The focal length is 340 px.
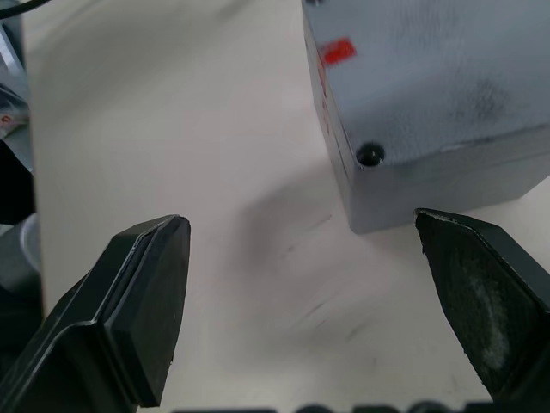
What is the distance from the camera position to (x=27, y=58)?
0.732ft

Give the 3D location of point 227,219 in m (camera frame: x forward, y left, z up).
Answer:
(0.146, 0.021, -0.007)

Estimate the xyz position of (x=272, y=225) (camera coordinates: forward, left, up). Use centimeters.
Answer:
(14.1, 0.1, -0.9)

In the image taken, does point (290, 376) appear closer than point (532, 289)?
No

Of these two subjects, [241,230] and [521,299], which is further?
[241,230]

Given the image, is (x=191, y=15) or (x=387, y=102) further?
(x=191, y=15)

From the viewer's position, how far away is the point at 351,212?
113 mm

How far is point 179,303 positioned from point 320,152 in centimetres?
9.2

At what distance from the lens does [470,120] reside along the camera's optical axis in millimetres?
84

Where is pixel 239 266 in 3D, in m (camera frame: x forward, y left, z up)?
(0.136, 0.015, -0.025)

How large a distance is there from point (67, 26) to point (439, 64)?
24.4cm

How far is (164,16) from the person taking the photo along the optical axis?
21.0 centimetres

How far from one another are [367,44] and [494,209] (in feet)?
0.25

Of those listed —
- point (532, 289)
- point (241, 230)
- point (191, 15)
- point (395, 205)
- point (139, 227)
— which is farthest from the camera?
point (191, 15)

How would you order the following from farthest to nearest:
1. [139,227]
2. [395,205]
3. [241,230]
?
[241,230]
[395,205]
[139,227]

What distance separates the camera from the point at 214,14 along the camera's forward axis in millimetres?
201

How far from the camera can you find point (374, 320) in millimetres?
117

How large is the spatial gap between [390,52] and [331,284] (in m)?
0.08

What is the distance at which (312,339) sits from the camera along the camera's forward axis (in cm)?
12.1

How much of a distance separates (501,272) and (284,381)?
0.268 ft

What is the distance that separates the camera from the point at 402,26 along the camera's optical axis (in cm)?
10.0

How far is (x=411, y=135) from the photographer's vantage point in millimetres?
86
